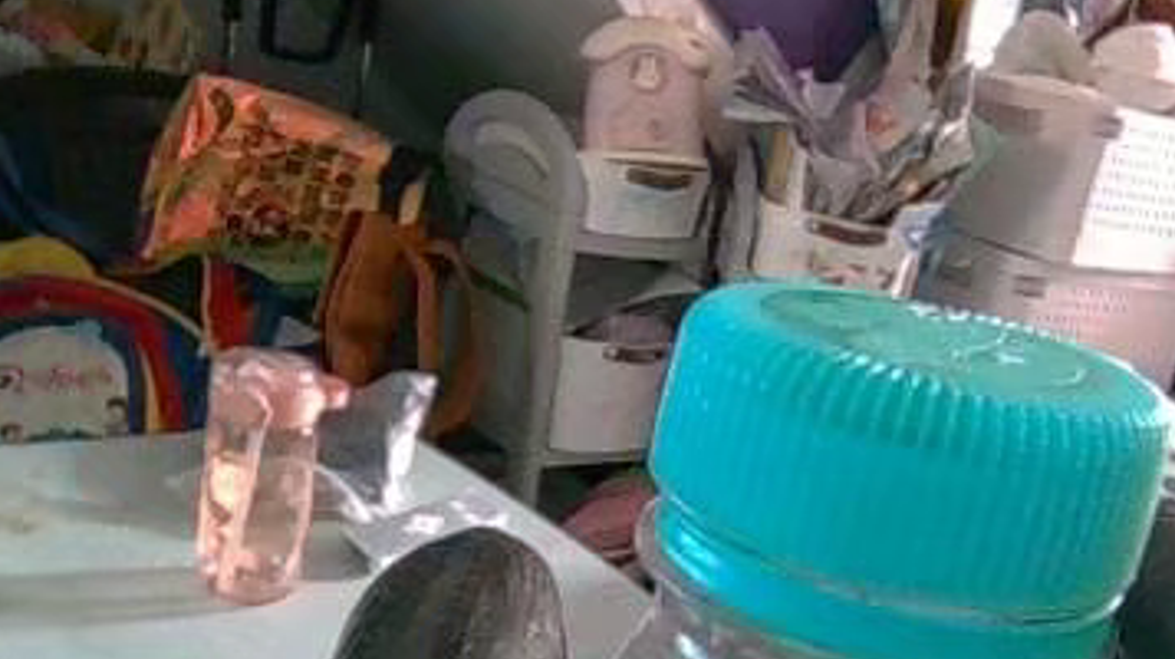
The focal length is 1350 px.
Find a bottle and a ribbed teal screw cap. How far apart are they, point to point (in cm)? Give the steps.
Bottle: at (271, 397), depth ≈ 96.6 cm
Ribbed teal screw cap: at (910, 489), depth ≈ 7.0 cm
Gap in the image plane ≈ 33.9 cm
Depth gap = 96.6 − 7.0 = 89.6 cm
Distance = √(gap in the image plane² + depth gap²) = √(33.9² + 89.6²) = 95.8 cm
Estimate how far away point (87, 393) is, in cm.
134.3
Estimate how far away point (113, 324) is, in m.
1.35
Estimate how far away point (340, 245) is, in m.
1.46
